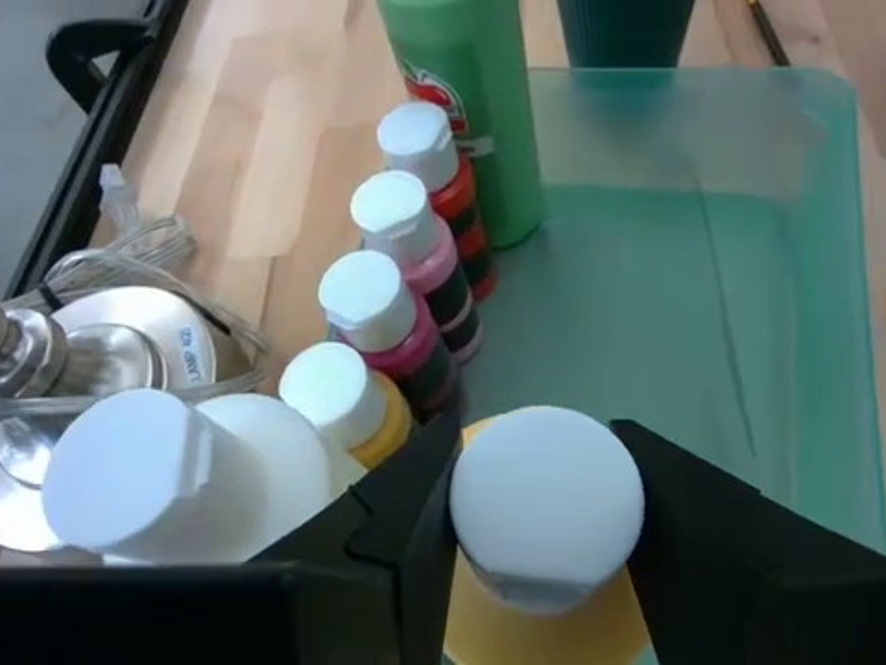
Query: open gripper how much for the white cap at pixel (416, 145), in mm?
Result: 25
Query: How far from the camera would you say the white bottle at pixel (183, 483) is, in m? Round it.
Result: 0.09
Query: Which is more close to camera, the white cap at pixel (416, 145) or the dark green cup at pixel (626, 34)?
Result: white cap
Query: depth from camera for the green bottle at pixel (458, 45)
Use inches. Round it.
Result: 8
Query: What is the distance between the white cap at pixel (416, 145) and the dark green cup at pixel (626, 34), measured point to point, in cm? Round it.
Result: 14
